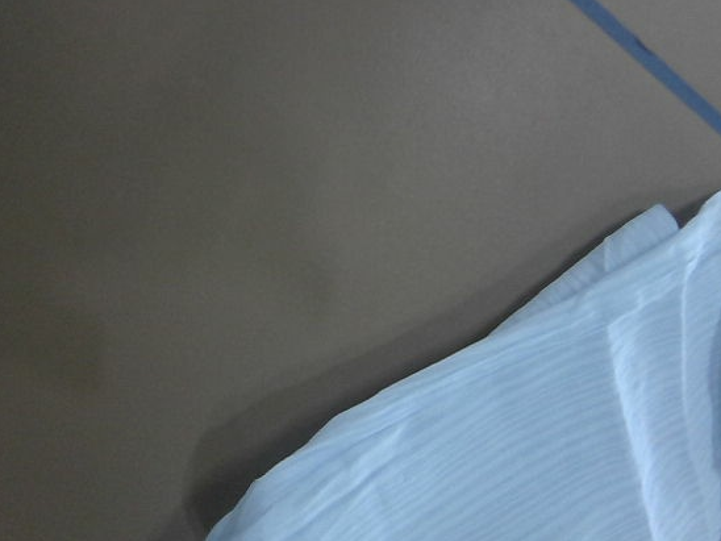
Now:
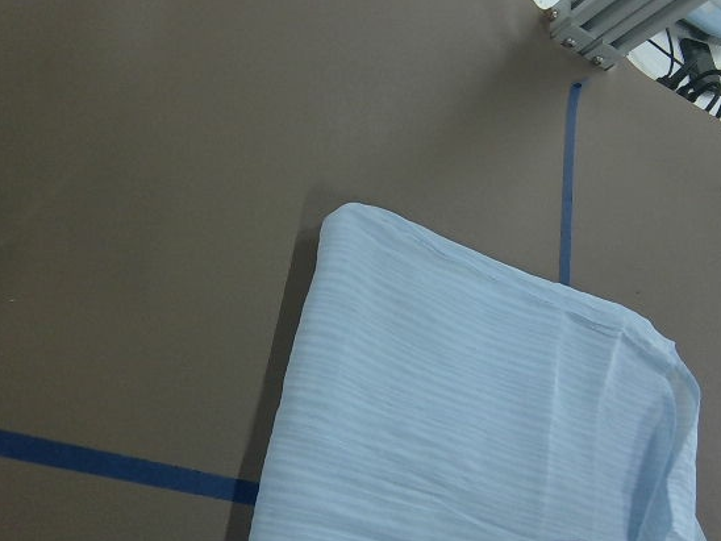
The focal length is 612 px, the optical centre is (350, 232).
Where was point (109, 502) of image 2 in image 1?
out of view
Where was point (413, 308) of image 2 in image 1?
out of view
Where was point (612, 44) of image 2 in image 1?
out of view
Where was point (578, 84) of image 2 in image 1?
out of view
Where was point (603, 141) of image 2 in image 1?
out of view
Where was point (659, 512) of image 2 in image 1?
out of view
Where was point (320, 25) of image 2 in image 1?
out of view
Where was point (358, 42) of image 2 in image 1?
out of view
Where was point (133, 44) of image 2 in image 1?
out of view
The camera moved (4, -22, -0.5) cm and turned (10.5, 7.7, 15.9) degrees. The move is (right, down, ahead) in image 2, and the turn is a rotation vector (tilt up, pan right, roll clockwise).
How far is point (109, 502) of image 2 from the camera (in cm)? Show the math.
Same point in image 1: out of view, so can't triangulate
Estimated depth ≈ 26.2 cm
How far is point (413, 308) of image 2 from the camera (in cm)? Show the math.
Same point in image 1: out of view, so can't triangulate
Estimated depth ≈ 36.1 cm
